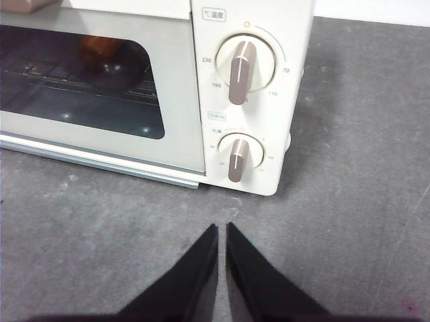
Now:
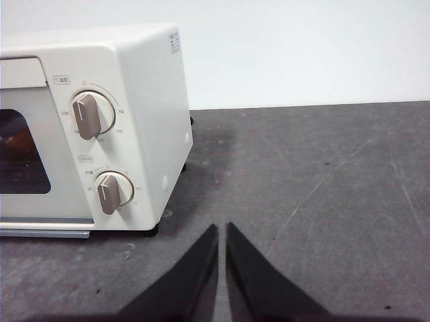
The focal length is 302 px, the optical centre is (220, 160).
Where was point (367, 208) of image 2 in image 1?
out of view
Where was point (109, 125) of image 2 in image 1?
[263, 84]
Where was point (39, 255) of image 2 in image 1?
[142, 195]
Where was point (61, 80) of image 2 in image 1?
[214, 14]
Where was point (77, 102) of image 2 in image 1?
[240, 59]
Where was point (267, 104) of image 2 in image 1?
[380, 19]
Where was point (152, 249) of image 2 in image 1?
[261, 210]
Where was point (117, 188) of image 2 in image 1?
[247, 155]
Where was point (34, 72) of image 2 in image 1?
out of view
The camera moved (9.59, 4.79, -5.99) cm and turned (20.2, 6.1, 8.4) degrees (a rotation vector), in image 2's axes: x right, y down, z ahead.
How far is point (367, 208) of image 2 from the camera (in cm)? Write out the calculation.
Match in image 1: out of view, so can't triangulate
Depth ≈ 35.9 cm
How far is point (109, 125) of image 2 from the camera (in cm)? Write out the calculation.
Match in image 1: (263, 84)
Lens distortion: small
Corrected for the turn = (263, 84) rotated by (-20.2, -6.1, -8.4) degrees = (226, 189)
Parallax in x = 226 - 109 = 117 px
Pixels from centre = 226 - 220 = 6 px
Depth = (focal length × move right - pixels from centre × move ahead) / parallax = (302 × 9.59 - 6 × (-5.99)) / 117 = (2896.18 - (-35.94)) / 117 = 2932.12 / 117 = 25.1 cm
